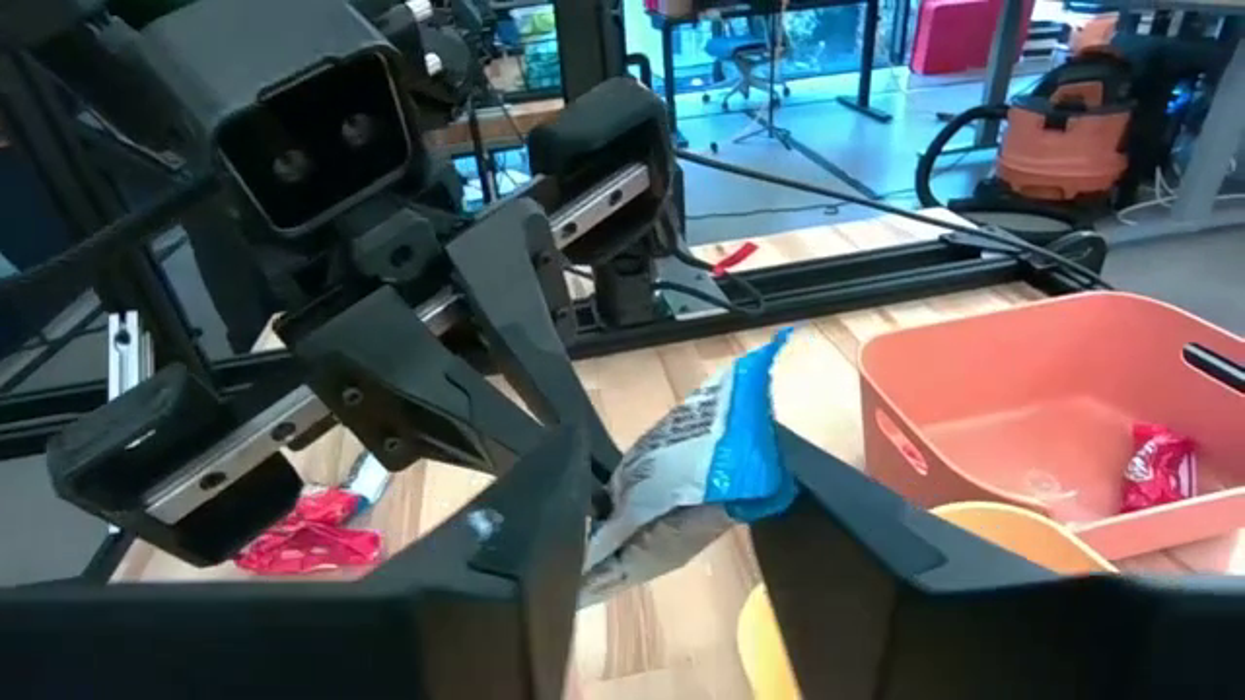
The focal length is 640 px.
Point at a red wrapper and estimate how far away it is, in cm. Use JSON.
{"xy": [1160, 473], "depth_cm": 34.5}
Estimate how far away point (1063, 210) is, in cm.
262.2
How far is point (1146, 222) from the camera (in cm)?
249.4
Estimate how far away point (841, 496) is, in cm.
7.6
